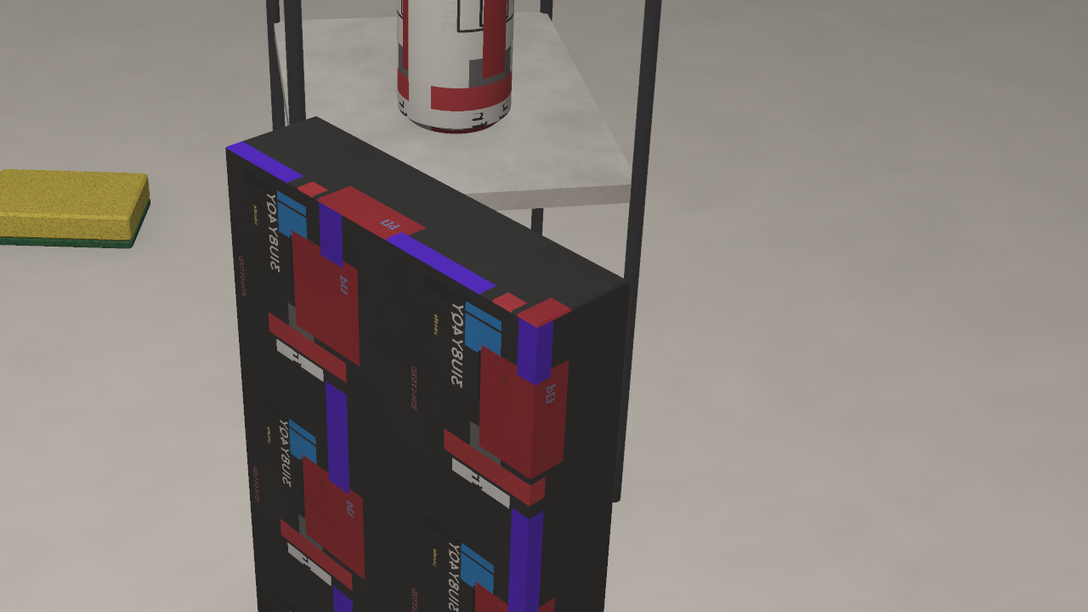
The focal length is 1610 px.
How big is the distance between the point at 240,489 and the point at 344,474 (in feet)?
0.763

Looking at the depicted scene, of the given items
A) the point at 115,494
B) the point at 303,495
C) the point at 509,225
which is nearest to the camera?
the point at 509,225

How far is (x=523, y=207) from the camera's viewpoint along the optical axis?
836 mm

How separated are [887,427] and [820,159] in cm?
38.5

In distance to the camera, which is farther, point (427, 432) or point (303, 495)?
point (303, 495)

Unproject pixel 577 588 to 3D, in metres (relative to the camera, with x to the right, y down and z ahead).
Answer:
(0.014, 0.121, 0.687)

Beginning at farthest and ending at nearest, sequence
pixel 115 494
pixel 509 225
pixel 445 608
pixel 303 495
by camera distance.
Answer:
pixel 115 494 → pixel 303 495 → pixel 445 608 → pixel 509 225

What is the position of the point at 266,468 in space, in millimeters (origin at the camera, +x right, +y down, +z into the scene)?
(-135, 79, 785)

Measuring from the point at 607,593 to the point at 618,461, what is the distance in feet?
0.281

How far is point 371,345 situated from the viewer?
677 millimetres

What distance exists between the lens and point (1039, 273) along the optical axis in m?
1.202

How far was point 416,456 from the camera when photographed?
68.2 cm

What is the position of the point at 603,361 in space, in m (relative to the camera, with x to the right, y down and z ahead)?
(0.023, 0.022, 0.631)

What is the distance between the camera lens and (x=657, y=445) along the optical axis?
99.8cm

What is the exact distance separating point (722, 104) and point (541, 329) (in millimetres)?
883

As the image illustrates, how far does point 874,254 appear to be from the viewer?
47.89 inches

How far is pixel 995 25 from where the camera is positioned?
163.3 centimetres

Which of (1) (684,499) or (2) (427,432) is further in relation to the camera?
(1) (684,499)

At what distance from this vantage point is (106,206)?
1176mm

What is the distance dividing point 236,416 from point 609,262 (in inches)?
12.58

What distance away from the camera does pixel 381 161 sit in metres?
0.699

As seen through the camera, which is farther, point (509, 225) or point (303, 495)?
point (303, 495)

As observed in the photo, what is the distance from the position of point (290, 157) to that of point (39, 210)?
1.749 feet
